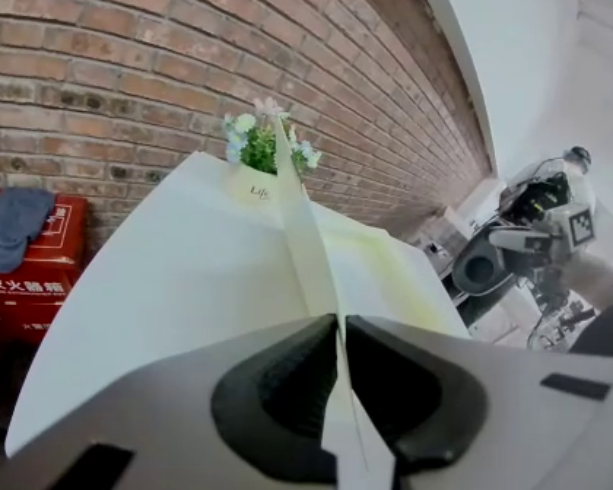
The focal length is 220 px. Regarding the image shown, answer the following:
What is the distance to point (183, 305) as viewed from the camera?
0.861 feet

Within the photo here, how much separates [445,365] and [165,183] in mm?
465

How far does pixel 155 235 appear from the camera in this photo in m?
0.30

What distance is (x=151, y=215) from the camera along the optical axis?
316mm

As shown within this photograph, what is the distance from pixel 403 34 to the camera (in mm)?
471

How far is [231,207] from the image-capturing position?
1.374 ft

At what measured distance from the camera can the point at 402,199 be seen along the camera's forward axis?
1.43 meters

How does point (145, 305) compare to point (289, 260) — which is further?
point (289, 260)

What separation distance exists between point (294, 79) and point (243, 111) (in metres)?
0.17

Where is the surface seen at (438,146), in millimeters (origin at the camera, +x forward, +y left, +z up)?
(1123, -816, 599)

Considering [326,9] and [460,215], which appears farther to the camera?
[460,215]

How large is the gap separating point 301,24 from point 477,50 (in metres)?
0.66

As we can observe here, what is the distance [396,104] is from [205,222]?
0.82m

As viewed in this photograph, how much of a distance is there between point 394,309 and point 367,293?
3.05 inches

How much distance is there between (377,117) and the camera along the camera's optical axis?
73.7 centimetres

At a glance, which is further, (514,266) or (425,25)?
(425,25)

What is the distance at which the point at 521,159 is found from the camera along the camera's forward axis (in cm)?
222.9

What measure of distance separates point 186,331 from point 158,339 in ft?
0.11

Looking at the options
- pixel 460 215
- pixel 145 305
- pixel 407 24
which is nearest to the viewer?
pixel 145 305

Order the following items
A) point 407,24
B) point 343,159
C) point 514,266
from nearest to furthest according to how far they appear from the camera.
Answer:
point 514,266, point 407,24, point 343,159

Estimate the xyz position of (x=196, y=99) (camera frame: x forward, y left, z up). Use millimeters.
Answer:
(438, 277, 338)

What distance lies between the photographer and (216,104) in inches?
18.47

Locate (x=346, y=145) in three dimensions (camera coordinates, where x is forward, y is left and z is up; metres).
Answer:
(0.789, -0.153, 0.391)
